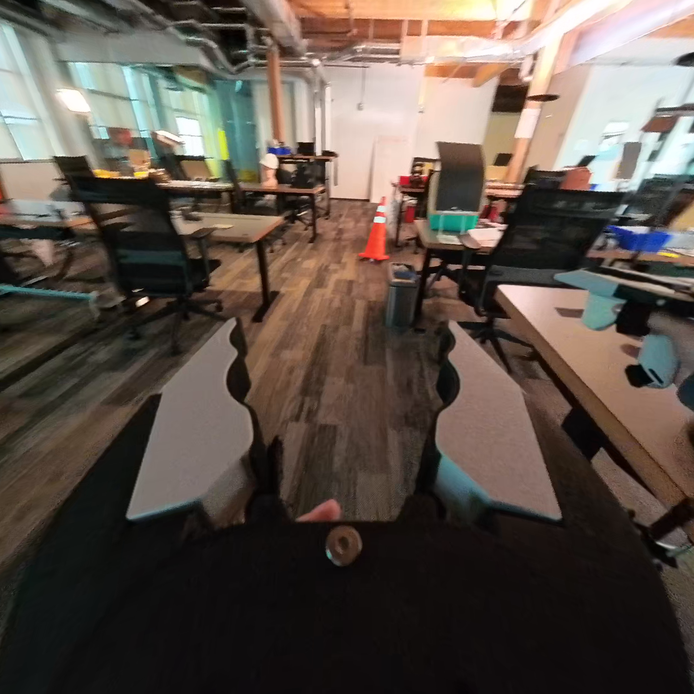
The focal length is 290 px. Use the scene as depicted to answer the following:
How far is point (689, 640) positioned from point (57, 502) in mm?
2098

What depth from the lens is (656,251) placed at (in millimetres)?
1770

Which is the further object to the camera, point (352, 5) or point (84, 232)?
point (352, 5)

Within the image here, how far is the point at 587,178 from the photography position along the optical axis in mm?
3641

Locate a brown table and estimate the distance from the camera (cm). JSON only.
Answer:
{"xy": [586, 360], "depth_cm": 51.3}

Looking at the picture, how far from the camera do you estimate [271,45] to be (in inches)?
191.20

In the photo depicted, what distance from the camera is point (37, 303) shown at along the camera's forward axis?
7.946ft

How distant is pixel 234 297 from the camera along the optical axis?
2.666 m

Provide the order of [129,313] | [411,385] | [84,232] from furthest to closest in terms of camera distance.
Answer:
[129,313]
[84,232]
[411,385]

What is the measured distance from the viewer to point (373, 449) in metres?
1.338

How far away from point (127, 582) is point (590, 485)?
9.2 cm

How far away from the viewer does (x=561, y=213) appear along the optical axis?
127.0 centimetres

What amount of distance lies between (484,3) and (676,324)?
23.985 feet

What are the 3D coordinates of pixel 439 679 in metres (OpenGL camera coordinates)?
(0.012, -0.043, -0.038)

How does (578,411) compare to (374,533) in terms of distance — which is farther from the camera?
(578,411)

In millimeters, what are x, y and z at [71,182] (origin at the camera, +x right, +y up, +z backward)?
(-1346, 804, -1421)

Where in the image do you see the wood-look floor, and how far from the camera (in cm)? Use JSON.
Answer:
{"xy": [319, 300], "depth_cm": 266.3}

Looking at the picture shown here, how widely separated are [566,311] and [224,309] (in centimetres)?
234.3

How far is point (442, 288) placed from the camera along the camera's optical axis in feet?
9.825
